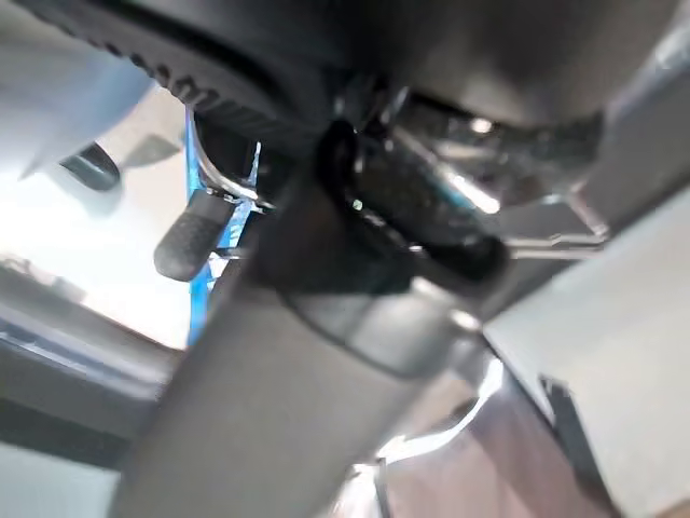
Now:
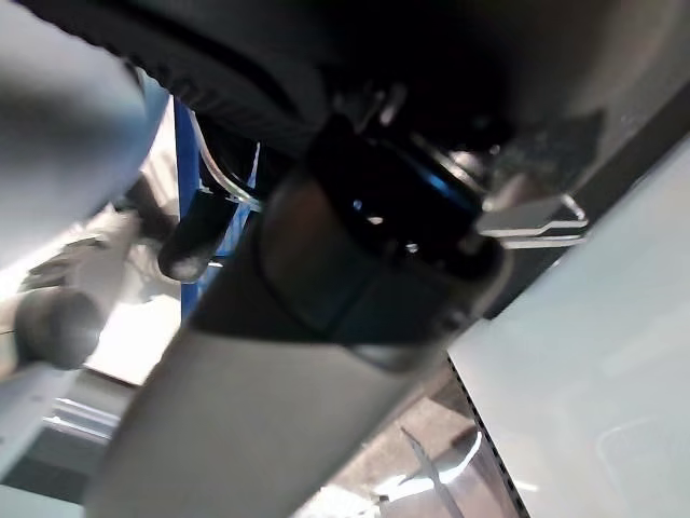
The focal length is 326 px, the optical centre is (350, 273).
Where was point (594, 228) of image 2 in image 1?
[609, 242]
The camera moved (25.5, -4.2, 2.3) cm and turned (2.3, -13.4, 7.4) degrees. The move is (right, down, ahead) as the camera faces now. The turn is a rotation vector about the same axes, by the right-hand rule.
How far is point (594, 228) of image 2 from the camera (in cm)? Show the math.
Match in image 1: (609, 242)
Lens distortion: small
Corrected for the turn = (609, 242) rotated by (-2.3, 13.4, -7.4) degrees = (755, 201)
Parallax in x = 755 − 594 = 161 px
Pixels from centre = 755 − 350 = 405 px
Depth = (focal length × move right − pixels from centre × move ahead) / parallax = (326 × 25.5 − 405 × 2.3) / 161 = (8313 − 931.5) / 161 = 7381.5 / 161 = 45.8 cm
